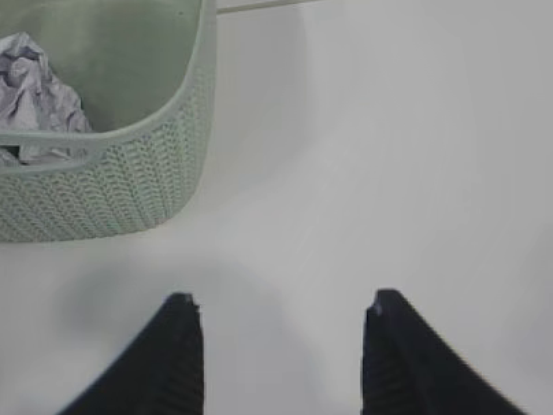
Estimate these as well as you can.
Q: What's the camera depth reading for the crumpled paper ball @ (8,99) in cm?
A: around 32.4 centimetres
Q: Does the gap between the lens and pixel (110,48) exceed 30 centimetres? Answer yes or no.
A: yes
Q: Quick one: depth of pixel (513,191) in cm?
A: around 33.2 centimetres
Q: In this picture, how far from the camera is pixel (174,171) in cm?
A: around 28.7 centimetres
